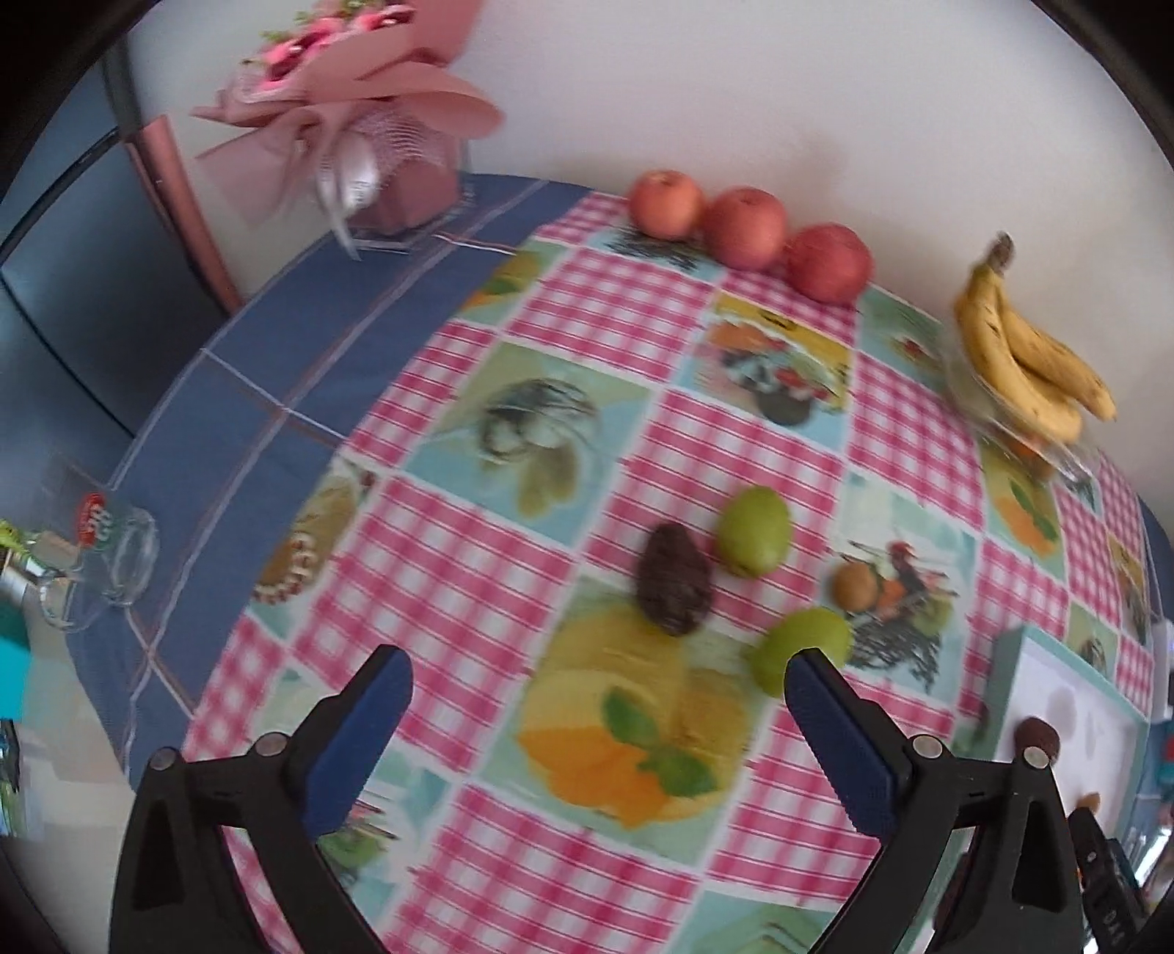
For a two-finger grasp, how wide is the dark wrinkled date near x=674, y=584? approximately 3cm
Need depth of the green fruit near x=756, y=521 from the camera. approximately 20cm
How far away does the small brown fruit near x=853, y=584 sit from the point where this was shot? approximately 20cm
